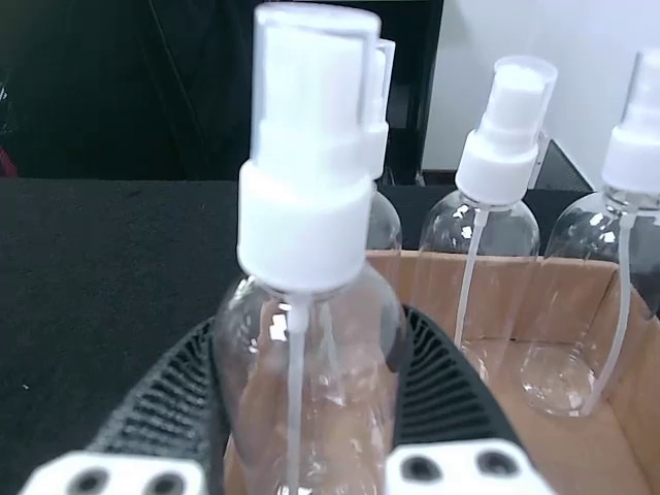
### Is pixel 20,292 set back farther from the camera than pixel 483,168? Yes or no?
Yes

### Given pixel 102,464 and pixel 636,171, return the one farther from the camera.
pixel 636,171

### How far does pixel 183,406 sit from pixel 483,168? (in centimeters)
12.1

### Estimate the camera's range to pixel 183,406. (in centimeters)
9.3

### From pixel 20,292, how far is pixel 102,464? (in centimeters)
23.4

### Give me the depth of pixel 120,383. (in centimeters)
21.8

